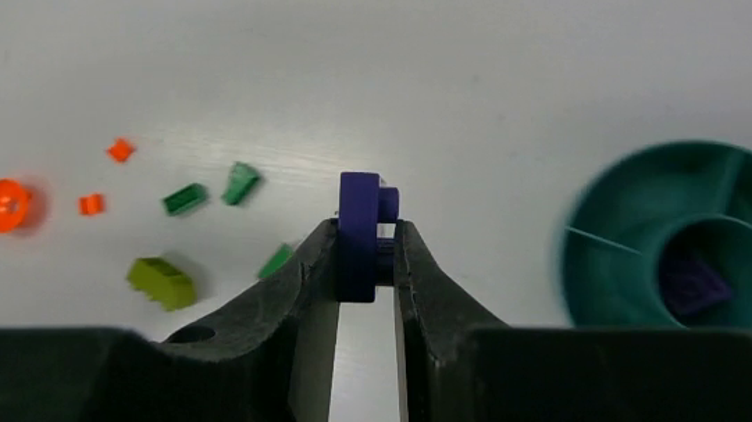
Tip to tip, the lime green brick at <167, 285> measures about 0.055 m.
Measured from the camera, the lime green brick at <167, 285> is 0.419 m away.
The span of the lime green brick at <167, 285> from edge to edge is 0.028 m.
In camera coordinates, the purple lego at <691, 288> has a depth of 0.308 m.
